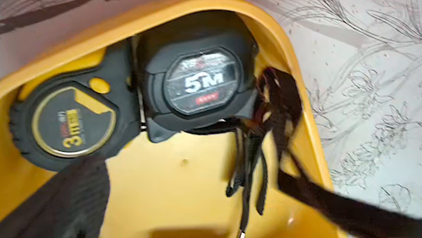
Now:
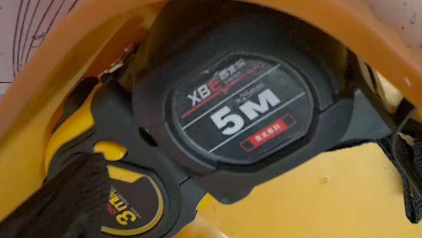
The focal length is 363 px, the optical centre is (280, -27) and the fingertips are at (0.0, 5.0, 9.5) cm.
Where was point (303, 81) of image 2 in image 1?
[239, 74]
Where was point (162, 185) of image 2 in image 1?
[117, 121]
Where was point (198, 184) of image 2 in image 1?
[142, 125]
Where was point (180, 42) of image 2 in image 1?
[201, 32]
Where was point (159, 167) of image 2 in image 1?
[123, 107]
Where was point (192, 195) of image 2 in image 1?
[129, 134]
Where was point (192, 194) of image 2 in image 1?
[130, 133]
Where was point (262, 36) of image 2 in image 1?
[240, 44]
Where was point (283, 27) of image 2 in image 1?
[243, 43]
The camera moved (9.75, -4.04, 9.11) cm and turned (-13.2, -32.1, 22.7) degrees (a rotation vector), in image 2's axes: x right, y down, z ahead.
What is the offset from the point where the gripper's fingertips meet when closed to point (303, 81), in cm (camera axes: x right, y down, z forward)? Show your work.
In image 1: (239, 74)
Lens distortion: small
With the camera's turn undone = (239, 74) rotated by (13.2, 32.1, -22.7) degrees = (478, -40)
Parallax in x = 478 - 303 = 175 px
Pixels from centre = 478 - 280 = 198 px
Depth = (focal length * move right - pixels from centre * move ahead) / parallax = (363 * 9.75 - 198 * 9.11) / 175 = (3539.25 - 1803.78) / 175 = 1735.47 / 175 = 9.9 cm
Right of the camera ≈ 0.6 cm
Down from the camera ≈ 2.8 cm
From the fingertips = (right, down, depth) - fingertips = (0.6, 2.8, 9.9) - (0.0, 5.0, 9.5) = (0.6, -2.2, 0.4) cm
Would the fingertips close on that exact spot? no
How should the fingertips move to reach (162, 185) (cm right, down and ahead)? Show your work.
In image 1: (117, 121)
Lens distortion: small
With the camera's turn undone = (117, 121) rotated by (13.2, 32.1, -22.7) degrees = (376, 33)
Parallax in x = 376 - 162 = 214 px
Pixels from centre = 376 - 280 = 96 px
Depth = (focal length * move right - pixels from centre * move ahead) / parallax = (363 * 9.75 - 96 * 9.11) / 214 = (3539.25 - 874.56) / 214 = 2664.69 / 214 = 12.5 cm
Right of the camera ≈ -4.0 cm
Down from the camera ≈ 6.9 cm
From the fingertips = (right, down, depth) - fingertips = (-4.0, 6.9, 12.5) - (0.0, 5.0, 9.5) = (-4.0, 1.9, 3.0) cm
Would the fingertips close on that exact spot? no
